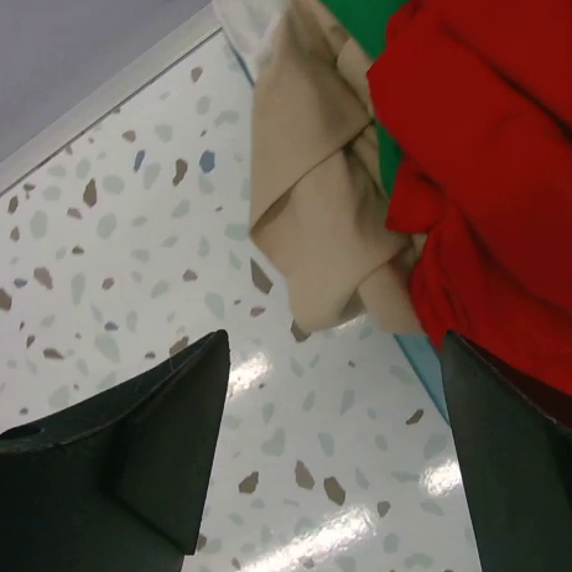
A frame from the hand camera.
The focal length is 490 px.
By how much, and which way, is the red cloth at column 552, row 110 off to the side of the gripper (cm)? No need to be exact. 8 to the right
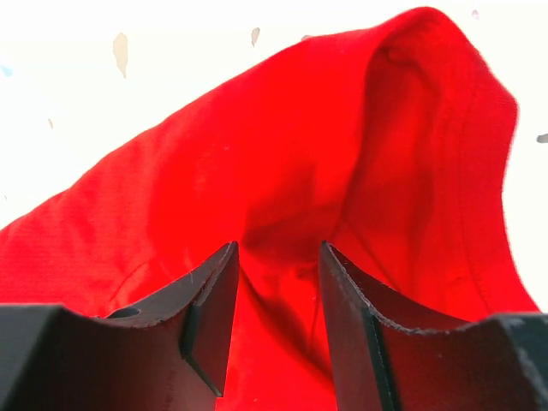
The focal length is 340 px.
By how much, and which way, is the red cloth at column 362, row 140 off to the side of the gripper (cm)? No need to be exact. 3 to the right
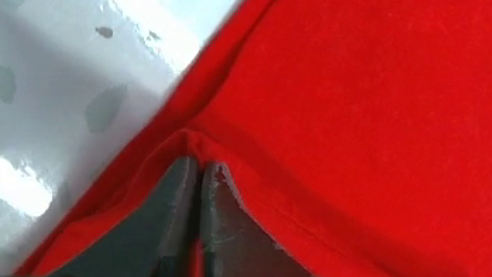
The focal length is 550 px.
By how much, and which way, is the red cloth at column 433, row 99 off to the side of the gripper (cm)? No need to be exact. 9 to the right
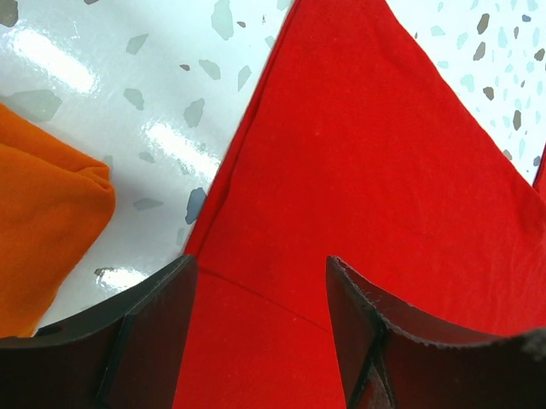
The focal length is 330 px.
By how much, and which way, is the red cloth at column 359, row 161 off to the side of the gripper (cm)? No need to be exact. 7 to the right
